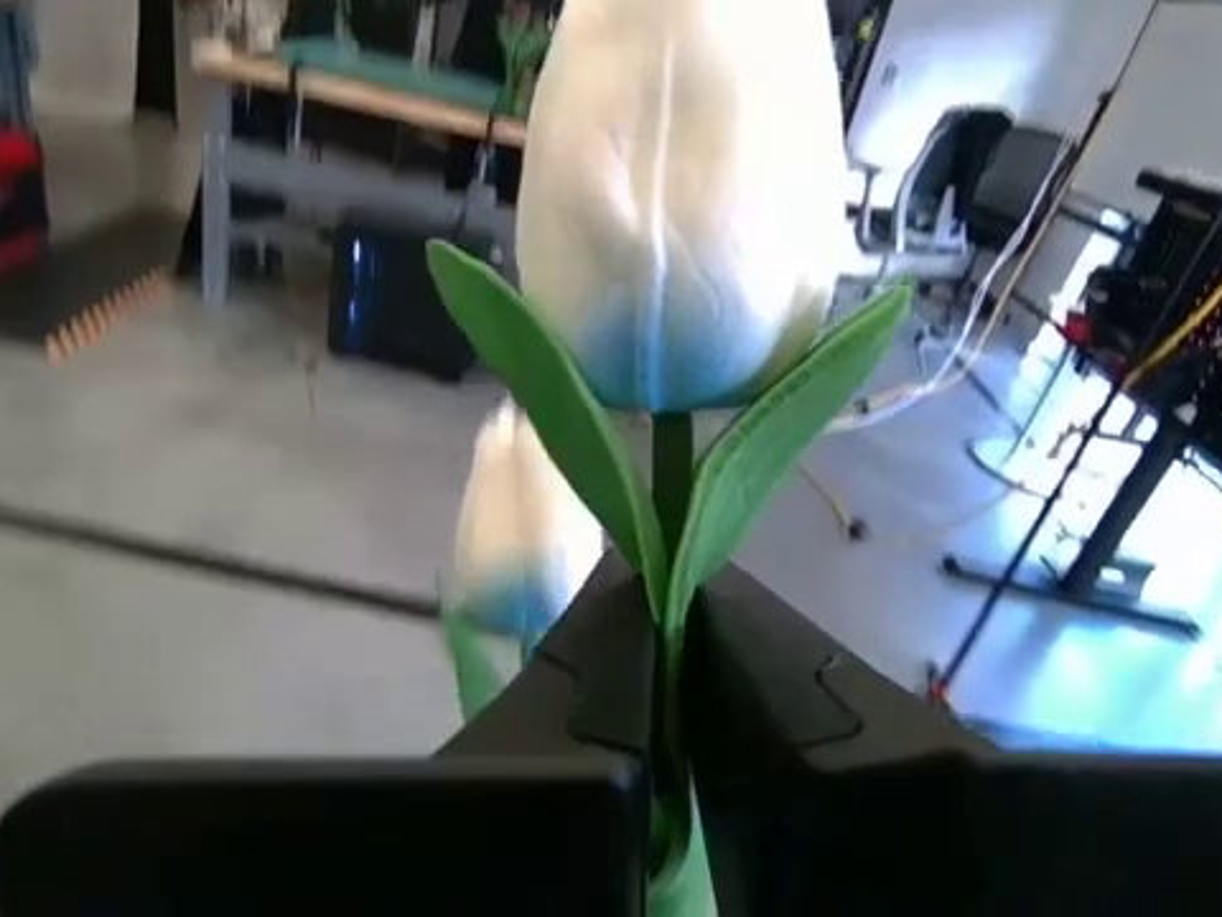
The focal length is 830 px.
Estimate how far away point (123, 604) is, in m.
1.610
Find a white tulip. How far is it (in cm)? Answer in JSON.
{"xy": [683, 227], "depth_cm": 8.9}
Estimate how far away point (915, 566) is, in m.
2.400
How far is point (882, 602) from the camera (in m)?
2.200
